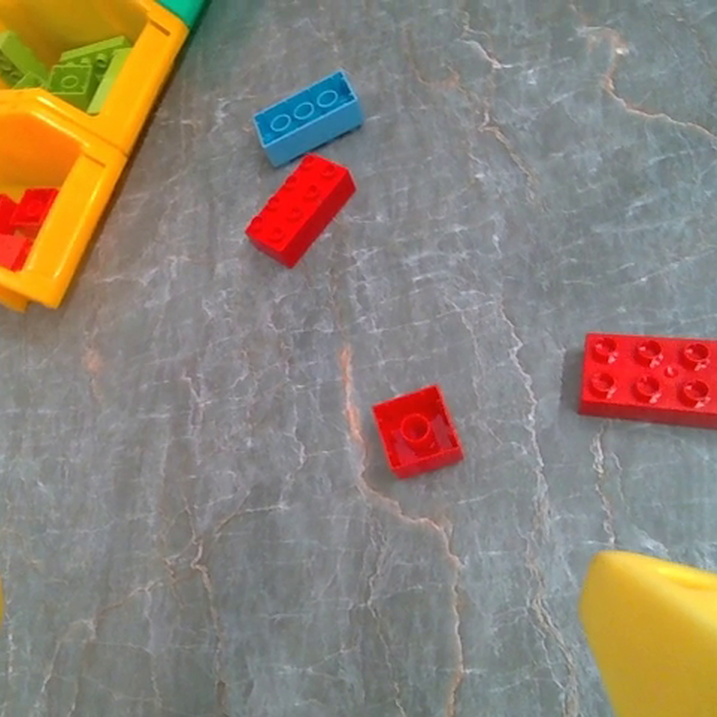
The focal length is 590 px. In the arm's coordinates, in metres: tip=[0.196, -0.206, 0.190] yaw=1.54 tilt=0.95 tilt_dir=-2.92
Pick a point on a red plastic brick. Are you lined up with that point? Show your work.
Red plastic brick: pixel (681, 381)
Spot straight below the gripper: (438, 620)
Gap right in the image ≈ 0.108 m
Gap up in the image ≈ 0.084 m
Image right, in the arm's axes = (cos(yaw), sin(yaw)) = (cos(1.54), sin(1.54)) = (0.031, 1.000)
Image up, in the arm's axes = (-sin(yaw), cos(yaw)) = (-1.000, 0.031)
Move = gap right · image right + gap up · image up = 0.108 · (0.031, 1.000) + 0.084 · (-1.000, 0.031) = (-0.081, 0.111) m
Goal = tip + move = (0.196, -0.206) + (-0.081, 0.111) = (0.115, -0.095) m
Length of the move = √((-0.081)² + 0.111²) = 0.137 m
Lined up (within 0.02 m)? 0.137 ≥ 0.02, so no
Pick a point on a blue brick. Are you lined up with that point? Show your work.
Blue brick: pixel (320, 112)
Spot straight below the gripper: (438, 620)
Gap right in the image ≈ -0.036 m
Gap up in the image ≈ 0.294 m
Image right, in the arm's axes = (cos(yaw), sin(yaw)) = (cos(1.54), sin(1.54)) = (0.031, 1.000)
Image up, in the arm's axes = (-sin(yaw), cos(yaw)) = (-1.000, 0.031)
Move = gap right · image right + gap up · image up = -0.036 · (0.031, 1.000) + 0.294 · (-1.000, 0.031) = (-0.295, -0.027) m
Goal = tip + move = (0.196, -0.206) + (-0.295, -0.027) = (-0.099, -0.233) m
Length of the move = √((-0.295)² + (-0.027)²) = 0.296 m
Lined up (within 0.02 m)? 0.296 ≥ 0.02, so no
